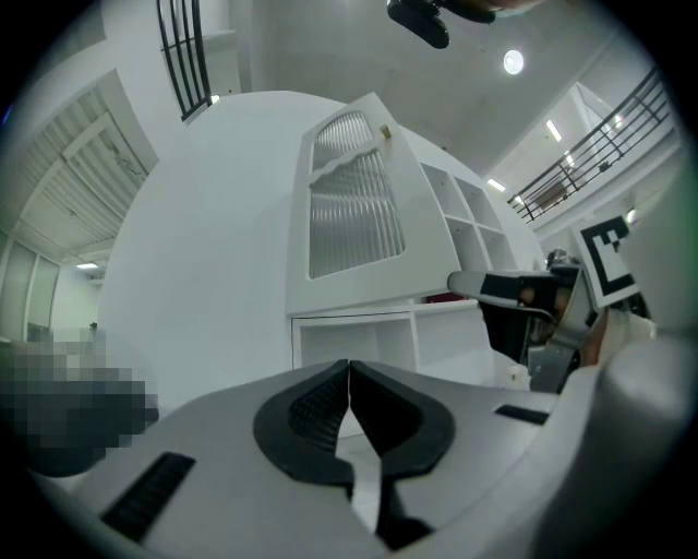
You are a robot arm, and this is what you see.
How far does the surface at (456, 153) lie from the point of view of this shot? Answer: ~362 cm
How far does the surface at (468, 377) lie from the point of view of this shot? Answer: ~63 cm
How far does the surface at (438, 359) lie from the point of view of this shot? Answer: ~62 cm
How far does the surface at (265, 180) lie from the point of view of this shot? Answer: ~71 cm
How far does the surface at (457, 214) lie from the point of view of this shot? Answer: ~65 cm
